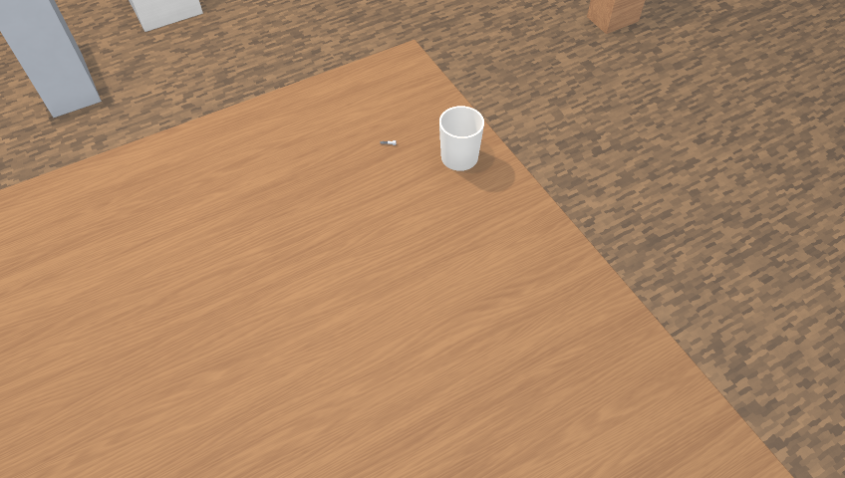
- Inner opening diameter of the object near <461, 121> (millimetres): 62 mm
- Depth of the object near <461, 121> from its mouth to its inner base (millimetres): 76 mm
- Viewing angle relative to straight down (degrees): 36°
